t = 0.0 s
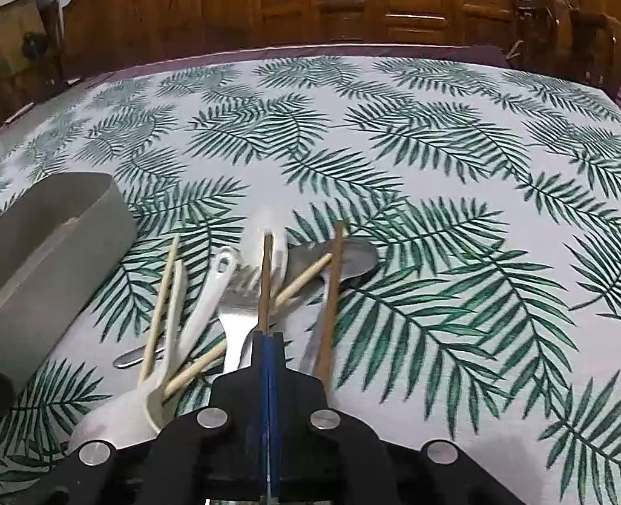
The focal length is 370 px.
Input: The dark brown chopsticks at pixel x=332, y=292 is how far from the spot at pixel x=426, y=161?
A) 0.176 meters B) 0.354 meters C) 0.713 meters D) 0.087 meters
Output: A)
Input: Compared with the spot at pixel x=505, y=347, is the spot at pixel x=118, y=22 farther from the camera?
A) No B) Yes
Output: B)
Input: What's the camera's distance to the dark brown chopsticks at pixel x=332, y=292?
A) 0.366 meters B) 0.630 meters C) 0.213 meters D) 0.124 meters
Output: C)
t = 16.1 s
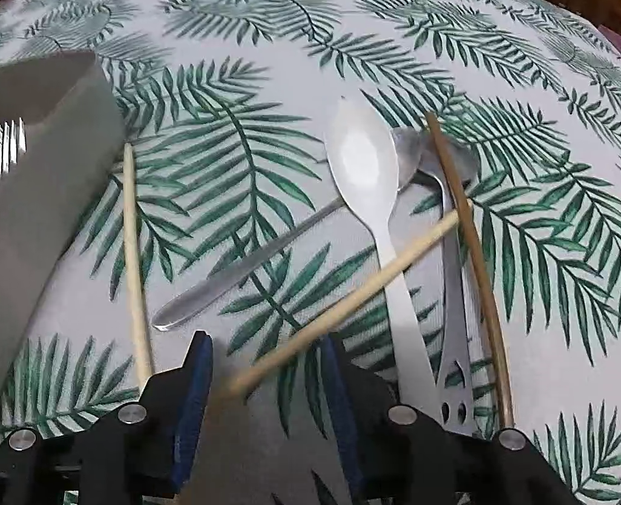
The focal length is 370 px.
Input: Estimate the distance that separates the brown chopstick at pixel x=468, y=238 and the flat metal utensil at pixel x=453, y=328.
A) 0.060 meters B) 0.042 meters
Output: B)
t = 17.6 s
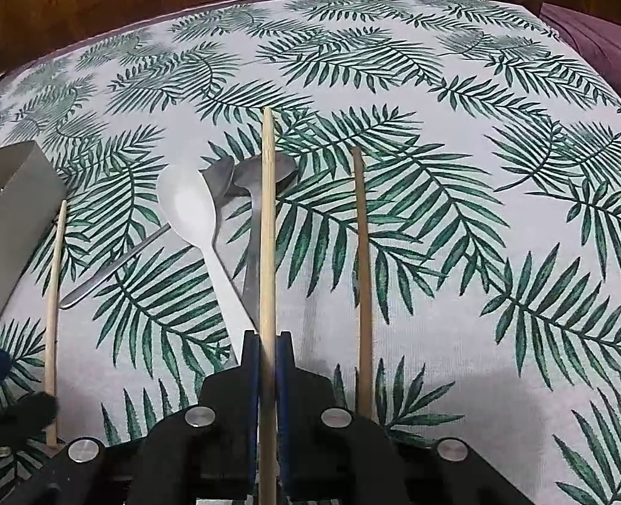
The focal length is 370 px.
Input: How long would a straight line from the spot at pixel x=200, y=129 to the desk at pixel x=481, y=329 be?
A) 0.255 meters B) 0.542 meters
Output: A)
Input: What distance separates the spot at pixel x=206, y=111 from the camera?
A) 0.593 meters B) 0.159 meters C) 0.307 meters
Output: C)
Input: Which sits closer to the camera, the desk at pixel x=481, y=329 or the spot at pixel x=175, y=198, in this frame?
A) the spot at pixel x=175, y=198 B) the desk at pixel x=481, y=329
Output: B)
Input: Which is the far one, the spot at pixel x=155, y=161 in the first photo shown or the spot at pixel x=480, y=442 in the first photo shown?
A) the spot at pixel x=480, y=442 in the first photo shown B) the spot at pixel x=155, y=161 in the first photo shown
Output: B)
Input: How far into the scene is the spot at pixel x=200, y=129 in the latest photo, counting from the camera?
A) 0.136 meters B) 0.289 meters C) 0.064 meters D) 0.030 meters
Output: B)
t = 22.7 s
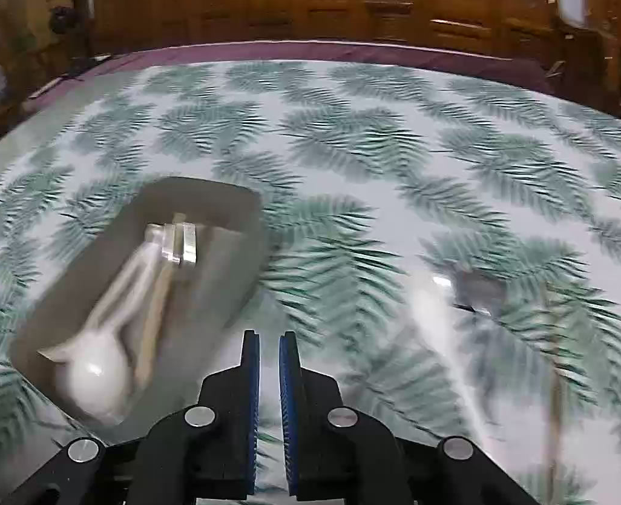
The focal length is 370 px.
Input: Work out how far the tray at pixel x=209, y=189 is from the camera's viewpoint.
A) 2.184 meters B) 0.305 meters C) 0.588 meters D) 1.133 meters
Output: B)
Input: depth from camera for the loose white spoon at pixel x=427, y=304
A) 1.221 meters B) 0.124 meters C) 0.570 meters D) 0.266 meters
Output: D)
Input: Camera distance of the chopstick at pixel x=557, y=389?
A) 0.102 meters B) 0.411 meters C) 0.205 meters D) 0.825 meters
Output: C)
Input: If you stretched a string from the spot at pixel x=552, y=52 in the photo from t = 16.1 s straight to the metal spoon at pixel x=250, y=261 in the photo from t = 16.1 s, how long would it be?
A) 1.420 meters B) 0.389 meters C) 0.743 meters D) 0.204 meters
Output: B)
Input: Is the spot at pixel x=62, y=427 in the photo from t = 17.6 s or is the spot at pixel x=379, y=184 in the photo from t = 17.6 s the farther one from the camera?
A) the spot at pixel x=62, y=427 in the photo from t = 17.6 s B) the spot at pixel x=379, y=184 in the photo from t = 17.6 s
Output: B)
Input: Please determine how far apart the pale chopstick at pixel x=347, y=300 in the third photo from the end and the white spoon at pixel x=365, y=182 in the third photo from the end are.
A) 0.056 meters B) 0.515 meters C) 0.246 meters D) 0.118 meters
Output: A)
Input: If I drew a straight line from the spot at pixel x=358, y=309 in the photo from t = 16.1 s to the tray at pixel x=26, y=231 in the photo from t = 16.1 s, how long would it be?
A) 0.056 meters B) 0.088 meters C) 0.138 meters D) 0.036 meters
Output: C)
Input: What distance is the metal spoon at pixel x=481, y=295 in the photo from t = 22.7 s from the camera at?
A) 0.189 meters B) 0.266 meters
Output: B)
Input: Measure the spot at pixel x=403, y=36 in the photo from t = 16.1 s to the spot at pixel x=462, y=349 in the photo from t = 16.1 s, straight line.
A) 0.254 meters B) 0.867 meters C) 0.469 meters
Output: A)
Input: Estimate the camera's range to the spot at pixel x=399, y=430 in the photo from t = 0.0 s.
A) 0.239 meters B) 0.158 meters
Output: B)
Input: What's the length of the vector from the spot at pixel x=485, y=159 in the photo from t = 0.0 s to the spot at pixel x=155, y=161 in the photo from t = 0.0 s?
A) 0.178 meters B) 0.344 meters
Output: B)
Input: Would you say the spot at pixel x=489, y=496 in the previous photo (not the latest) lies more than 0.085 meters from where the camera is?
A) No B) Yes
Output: A)
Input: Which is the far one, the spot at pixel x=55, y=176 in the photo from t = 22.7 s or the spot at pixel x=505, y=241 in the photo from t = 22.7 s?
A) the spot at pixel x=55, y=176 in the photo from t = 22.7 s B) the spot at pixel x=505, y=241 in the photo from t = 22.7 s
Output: A)
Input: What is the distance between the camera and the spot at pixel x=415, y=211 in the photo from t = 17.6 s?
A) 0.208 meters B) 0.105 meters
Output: A)
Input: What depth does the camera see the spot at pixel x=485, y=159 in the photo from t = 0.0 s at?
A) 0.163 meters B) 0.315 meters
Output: B)
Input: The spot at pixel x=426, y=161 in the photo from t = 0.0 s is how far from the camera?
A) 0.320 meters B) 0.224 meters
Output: A)
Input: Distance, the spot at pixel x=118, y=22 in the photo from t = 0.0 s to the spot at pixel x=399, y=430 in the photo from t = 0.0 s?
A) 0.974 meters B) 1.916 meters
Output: B)
